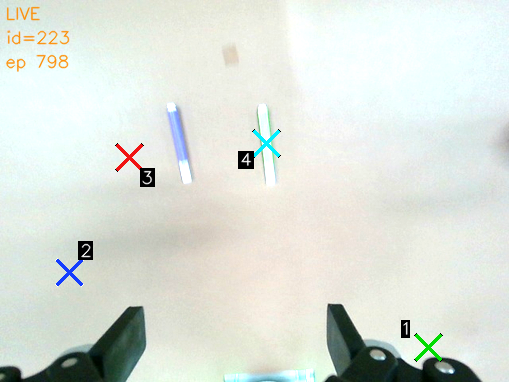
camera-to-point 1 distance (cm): 63.5
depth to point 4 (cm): 53.5
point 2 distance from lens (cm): 60.9
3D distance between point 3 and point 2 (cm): 27.3
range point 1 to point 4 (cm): 53.8
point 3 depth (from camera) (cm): 55.0
